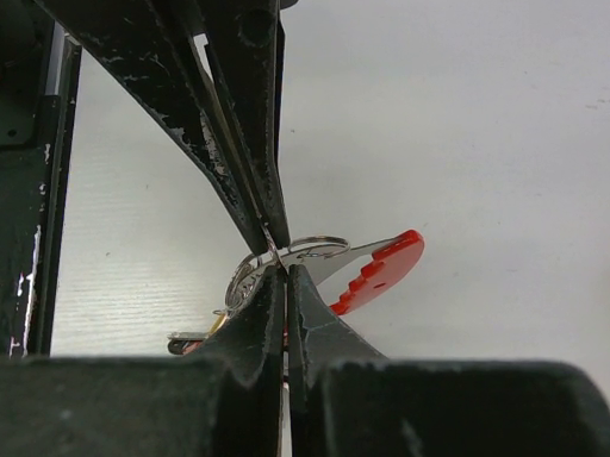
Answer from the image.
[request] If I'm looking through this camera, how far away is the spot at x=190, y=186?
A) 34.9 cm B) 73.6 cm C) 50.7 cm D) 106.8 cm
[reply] A) 34.9 cm
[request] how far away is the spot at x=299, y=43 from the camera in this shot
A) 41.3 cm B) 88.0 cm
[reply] A) 41.3 cm
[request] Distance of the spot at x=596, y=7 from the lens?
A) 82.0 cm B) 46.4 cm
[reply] B) 46.4 cm
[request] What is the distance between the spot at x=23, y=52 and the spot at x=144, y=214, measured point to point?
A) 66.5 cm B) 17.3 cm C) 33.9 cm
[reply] B) 17.3 cm
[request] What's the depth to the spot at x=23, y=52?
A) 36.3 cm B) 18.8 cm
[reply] A) 36.3 cm
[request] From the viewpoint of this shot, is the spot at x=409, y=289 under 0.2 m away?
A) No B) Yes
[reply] A) No
